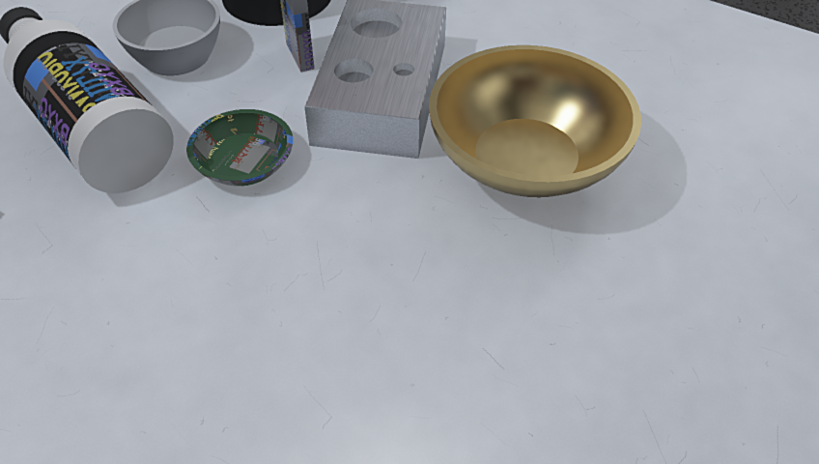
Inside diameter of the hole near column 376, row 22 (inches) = 1.5
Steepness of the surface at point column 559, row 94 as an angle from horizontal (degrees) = 48
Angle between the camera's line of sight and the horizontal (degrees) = 49
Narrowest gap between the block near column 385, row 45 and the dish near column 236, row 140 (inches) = 0.4
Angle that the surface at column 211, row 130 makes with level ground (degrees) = 61
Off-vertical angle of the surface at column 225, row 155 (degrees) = 90
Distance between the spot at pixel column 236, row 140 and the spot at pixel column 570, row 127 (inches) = 8.7
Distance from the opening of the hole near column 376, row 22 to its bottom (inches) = 0.4
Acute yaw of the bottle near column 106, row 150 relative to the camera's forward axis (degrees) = 40
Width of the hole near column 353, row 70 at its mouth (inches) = 1.0
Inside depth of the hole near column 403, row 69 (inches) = 0.2
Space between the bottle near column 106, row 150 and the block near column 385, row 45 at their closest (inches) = 3.3
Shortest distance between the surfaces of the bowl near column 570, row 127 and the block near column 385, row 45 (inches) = 0.3
